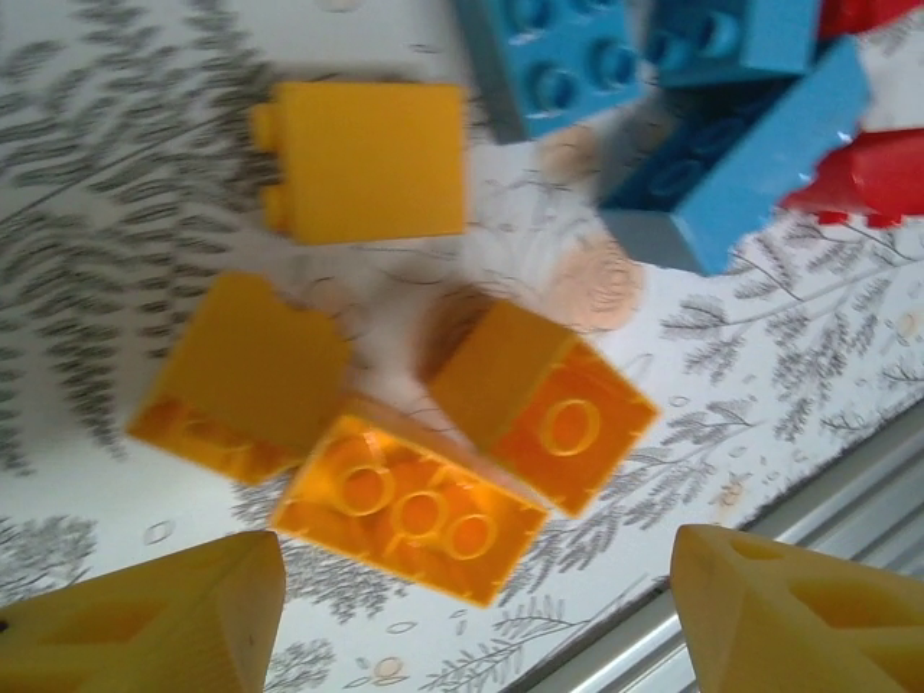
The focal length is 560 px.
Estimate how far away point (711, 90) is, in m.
0.154
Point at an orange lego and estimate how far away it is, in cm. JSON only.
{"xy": [246, 393], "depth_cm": 10.7}
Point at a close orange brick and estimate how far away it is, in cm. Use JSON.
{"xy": [524, 389], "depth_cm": 11.4}
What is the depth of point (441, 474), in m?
0.140
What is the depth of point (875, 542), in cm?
23.0
